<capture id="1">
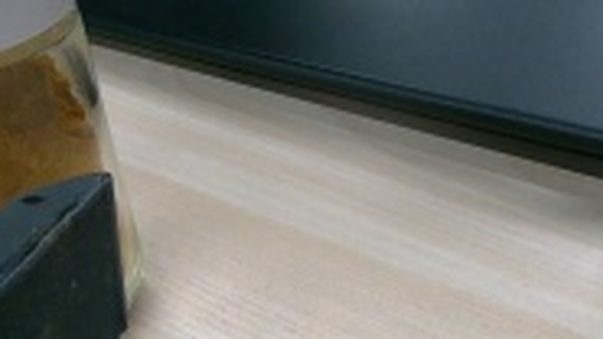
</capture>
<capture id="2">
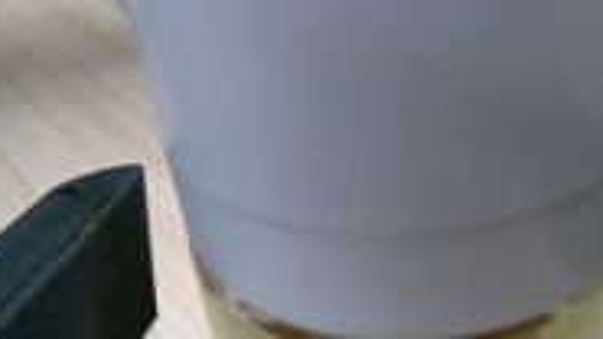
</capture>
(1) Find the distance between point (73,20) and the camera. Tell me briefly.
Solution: Point (73,20) sits 476 mm from the camera.
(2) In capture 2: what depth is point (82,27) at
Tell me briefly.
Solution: Looking through the camera, point (82,27) is about 464 mm away.
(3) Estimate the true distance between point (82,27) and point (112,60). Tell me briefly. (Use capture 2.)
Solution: The segment joining point (82,27) and point (112,60) has a length of 60 mm.
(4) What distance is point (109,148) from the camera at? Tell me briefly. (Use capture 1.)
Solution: The camera is separated from point (109,148) by 203 mm.
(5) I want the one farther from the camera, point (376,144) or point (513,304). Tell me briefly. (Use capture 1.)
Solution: Of point (376,144) and point (513,304), the camera is farther from point (376,144).
